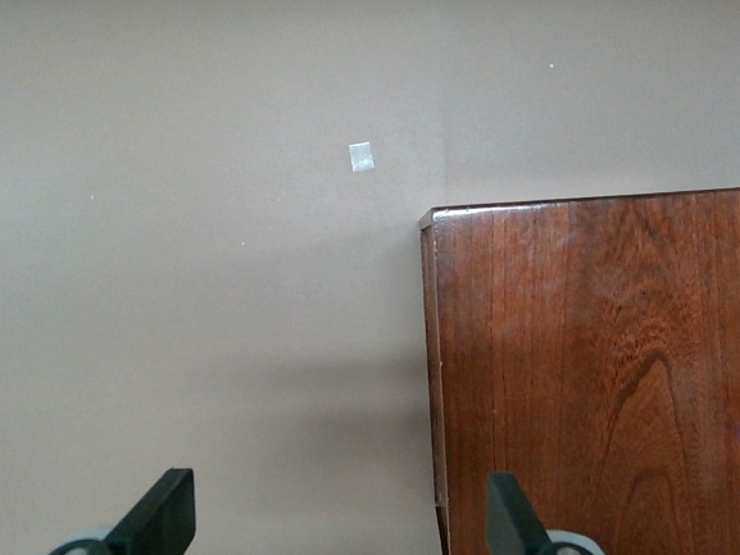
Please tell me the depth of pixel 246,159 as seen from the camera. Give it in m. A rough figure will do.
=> I'd say 0.56 m.
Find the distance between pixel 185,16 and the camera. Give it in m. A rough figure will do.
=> Roughly 0.55 m.
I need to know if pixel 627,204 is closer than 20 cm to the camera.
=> no
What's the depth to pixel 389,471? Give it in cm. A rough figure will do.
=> Depth: 58 cm.
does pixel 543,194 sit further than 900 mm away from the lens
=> no
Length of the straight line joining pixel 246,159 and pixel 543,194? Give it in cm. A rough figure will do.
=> Around 33 cm.
